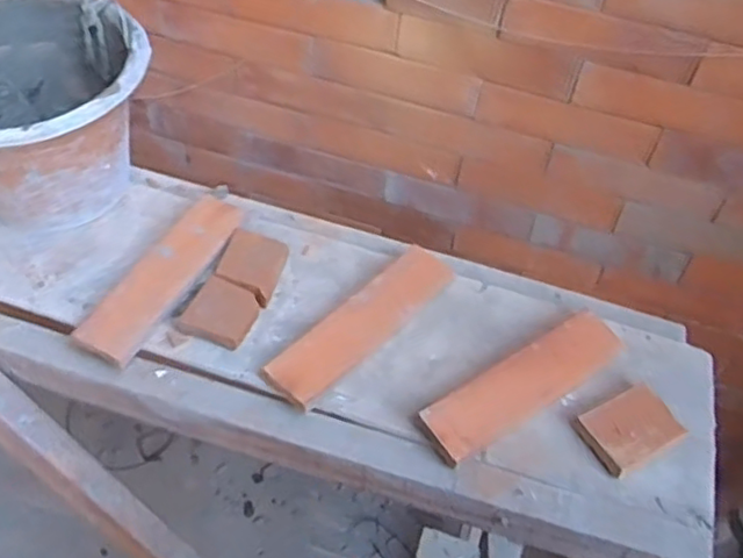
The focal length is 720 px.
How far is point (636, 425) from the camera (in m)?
0.659
